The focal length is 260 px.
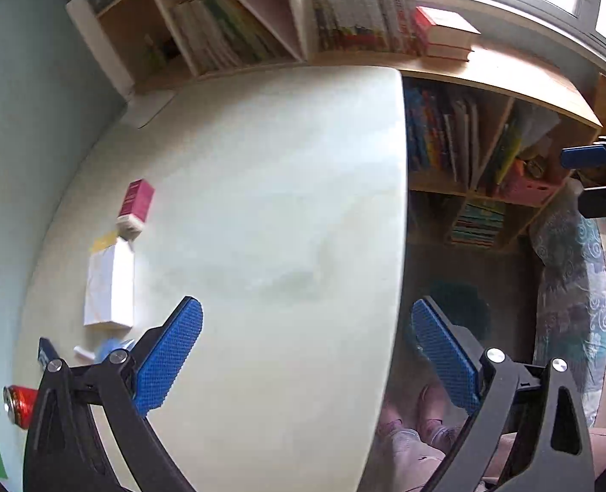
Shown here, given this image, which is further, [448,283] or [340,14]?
[448,283]

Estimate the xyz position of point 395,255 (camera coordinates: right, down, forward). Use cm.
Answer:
(8.4, 0.9, 23.0)

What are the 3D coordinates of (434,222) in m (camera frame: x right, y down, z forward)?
(0.541, -0.093, 0.994)

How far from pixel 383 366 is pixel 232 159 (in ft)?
0.957

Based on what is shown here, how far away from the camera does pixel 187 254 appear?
0.896 feet

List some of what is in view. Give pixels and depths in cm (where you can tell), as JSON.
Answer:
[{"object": "red can", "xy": [20, 404]}, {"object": "white carton", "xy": [108, 283], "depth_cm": 23.7}, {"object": "crumpled blue wrapper", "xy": [110, 349]}, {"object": "pale desk", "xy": [272, 203], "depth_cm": 27.8}, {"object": "patterned mattress", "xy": [572, 289]}, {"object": "pink-and-white box", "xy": [135, 205], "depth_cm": 29.1}]

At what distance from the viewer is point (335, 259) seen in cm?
24.0

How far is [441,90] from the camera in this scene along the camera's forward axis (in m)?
0.461

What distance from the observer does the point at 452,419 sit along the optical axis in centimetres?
68.8

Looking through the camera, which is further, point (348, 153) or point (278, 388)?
point (348, 153)

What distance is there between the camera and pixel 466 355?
0.220 ft

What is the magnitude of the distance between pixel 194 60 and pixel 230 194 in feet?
1.291

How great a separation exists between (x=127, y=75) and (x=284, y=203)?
1.672 ft

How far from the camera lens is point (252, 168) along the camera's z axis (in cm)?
30.6

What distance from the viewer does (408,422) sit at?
72.9cm

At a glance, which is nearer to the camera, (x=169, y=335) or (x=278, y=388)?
(x=169, y=335)

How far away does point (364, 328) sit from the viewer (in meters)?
0.210

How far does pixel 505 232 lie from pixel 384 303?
97.7cm
